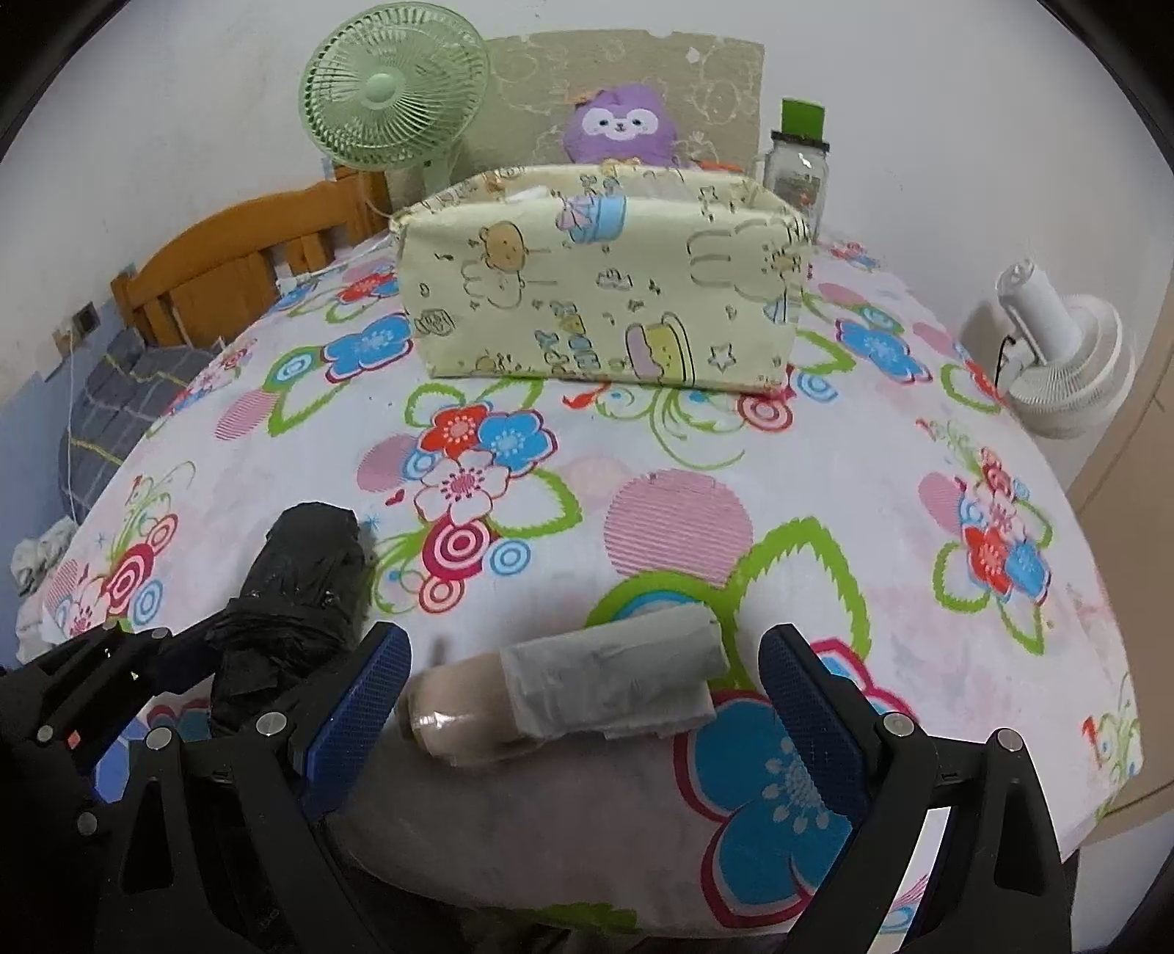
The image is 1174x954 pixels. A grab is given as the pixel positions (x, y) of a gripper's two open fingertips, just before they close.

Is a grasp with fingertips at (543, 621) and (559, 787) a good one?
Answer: Yes

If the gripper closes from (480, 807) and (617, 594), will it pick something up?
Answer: No

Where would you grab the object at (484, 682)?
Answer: [[553, 619], [582, 779]]

